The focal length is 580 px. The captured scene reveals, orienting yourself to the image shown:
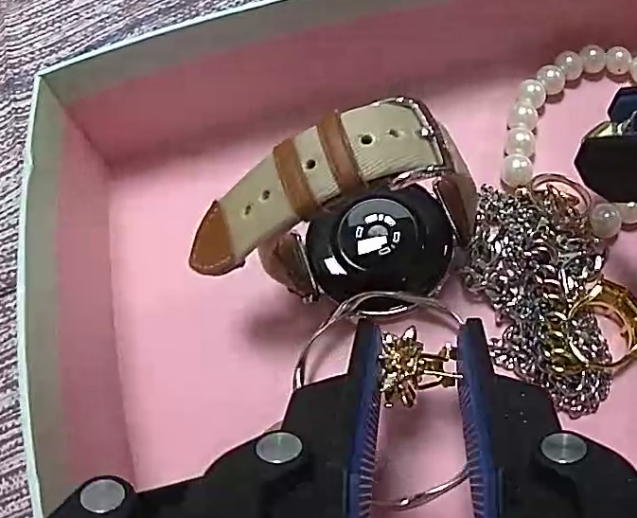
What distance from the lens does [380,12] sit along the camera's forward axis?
0.477 feet

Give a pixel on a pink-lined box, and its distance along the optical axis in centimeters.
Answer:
(38, 238), 12.8 centimeters

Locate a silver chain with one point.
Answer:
(538,264)

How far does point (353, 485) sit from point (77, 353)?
8.5 cm

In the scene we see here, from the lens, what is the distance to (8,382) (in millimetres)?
162

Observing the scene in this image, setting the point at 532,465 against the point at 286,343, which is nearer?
the point at 532,465

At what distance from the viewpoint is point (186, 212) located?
0.174m

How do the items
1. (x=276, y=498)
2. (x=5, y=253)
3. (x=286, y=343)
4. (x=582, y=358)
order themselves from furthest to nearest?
(x=5, y=253) → (x=286, y=343) → (x=582, y=358) → (x=276, y=498)

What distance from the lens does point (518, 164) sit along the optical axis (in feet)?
0.508

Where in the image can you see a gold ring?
[620,317]

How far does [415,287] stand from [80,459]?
0.305 feet

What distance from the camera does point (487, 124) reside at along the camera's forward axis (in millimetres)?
168

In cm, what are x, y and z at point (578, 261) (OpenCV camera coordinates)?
(6.9, 0.2, 14.5)

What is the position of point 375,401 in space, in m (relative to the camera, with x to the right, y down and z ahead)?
(0.010, 0.026, 0.105)

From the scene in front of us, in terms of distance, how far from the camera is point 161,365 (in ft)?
0.515

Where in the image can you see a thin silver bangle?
[338, 317]

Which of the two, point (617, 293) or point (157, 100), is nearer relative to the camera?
point (617, 293)

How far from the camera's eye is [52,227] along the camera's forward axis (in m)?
0.137

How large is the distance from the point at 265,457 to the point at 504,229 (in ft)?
0.317

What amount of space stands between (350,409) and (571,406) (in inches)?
2.70

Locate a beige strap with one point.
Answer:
(376, 241)

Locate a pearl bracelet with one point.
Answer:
(526, 121)

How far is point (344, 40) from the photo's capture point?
15.2 cm
